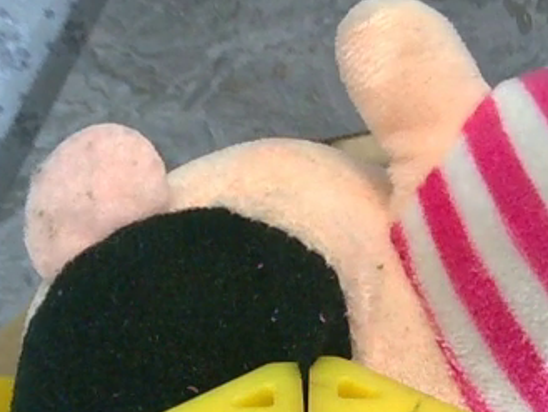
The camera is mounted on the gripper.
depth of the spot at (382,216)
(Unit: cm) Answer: 10.9 cm
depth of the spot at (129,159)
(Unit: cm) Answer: 10.7 cm
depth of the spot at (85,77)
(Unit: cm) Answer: 64.1 cm
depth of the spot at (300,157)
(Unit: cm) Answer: 11.0 cm
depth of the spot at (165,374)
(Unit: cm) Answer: 9.7 cm
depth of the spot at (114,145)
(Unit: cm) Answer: 10.7 cm
